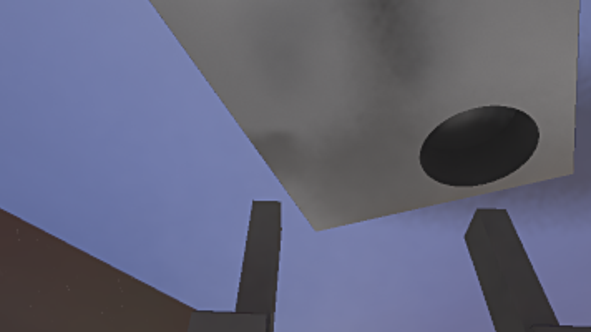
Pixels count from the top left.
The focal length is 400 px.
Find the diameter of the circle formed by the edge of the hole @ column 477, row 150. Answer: 2.0 inches
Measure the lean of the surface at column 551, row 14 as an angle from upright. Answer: 90°
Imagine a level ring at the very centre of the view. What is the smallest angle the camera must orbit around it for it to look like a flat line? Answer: 43°
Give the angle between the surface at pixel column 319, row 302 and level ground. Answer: 0°
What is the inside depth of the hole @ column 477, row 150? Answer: 1.0 inches
